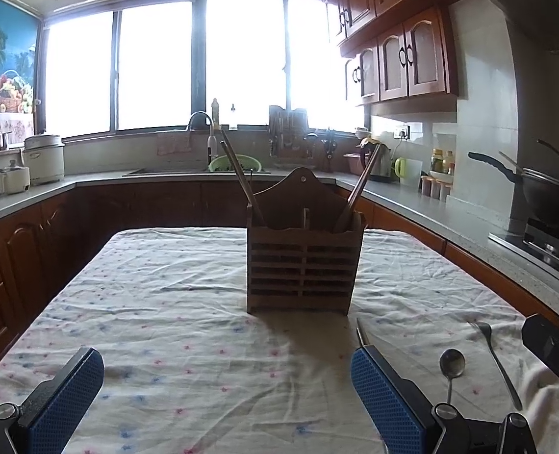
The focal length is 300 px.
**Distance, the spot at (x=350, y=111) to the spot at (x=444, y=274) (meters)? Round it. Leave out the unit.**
2.0

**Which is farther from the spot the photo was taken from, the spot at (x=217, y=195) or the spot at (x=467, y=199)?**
spot at (x=217, y=195)

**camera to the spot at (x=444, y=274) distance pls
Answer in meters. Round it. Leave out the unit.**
0.6

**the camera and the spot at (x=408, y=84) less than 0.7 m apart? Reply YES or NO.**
NO.

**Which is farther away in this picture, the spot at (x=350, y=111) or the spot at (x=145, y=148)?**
spot at (x=350, y=111)

